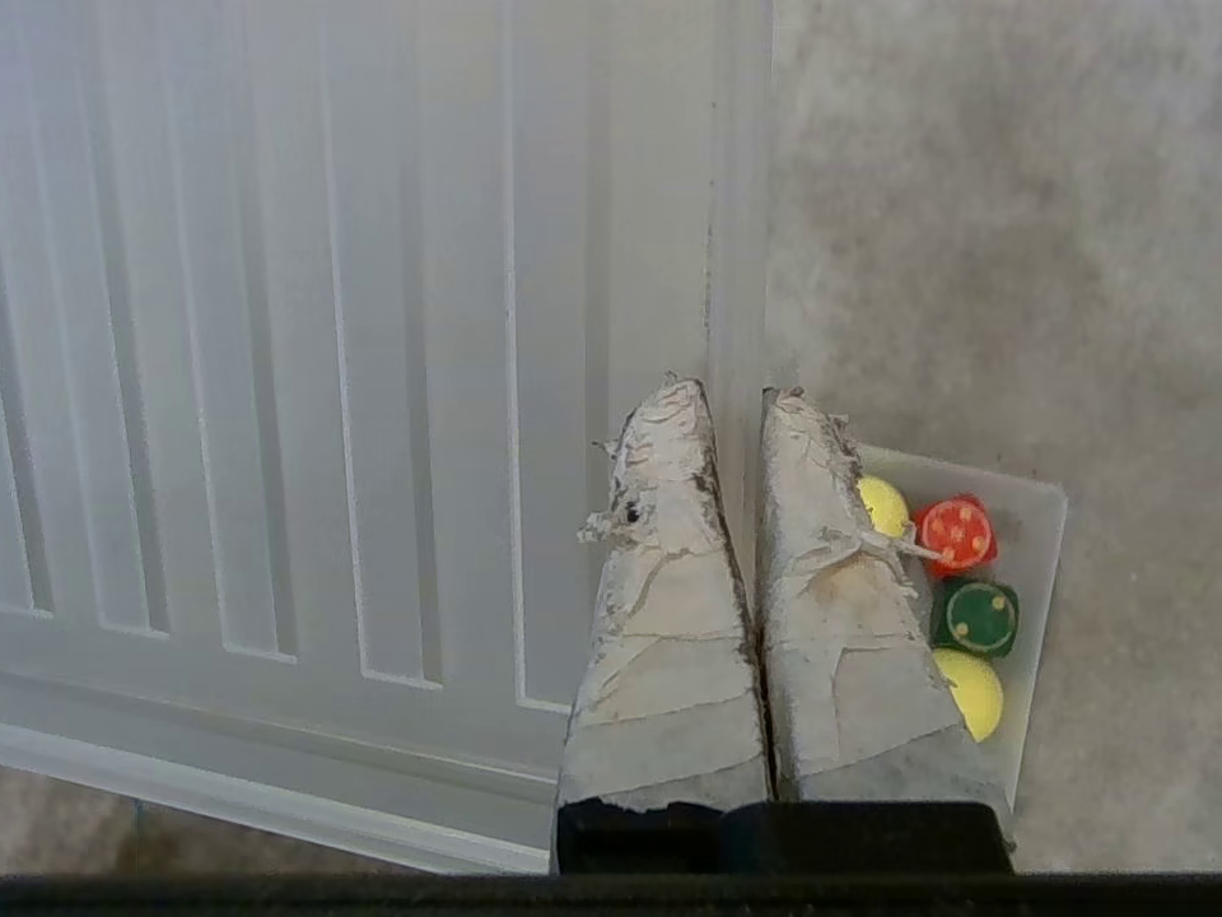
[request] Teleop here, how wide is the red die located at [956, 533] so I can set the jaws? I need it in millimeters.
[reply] 51 mm.
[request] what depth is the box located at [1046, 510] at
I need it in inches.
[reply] 21.7 in.
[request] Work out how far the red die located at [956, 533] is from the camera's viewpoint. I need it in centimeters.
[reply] 57.7 cm.
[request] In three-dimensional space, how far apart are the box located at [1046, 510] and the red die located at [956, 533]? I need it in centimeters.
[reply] 6.1 cm.
